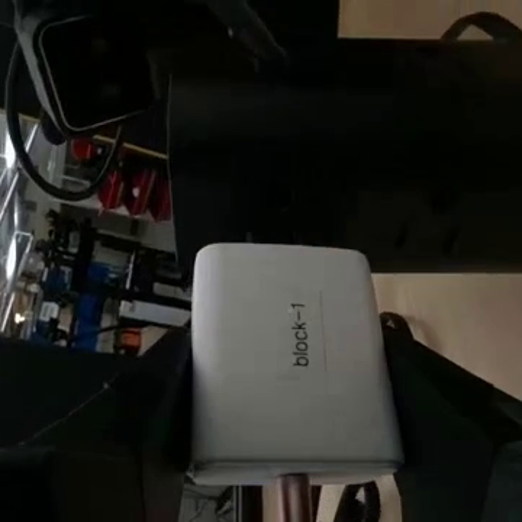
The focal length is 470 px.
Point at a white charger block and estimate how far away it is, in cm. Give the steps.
Location: (293, 406)
Opposite edges: (297, 247), (297, 473)
Span in pixels = 473 - 247 = 226 px
Real span ≈ 4.3 cm
Distance = focal length × real span / span in pixels = 470 × 4.3 / 226 = 8.9 cm
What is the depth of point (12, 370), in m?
3.086
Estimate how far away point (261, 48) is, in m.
0.108
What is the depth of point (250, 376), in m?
0.084
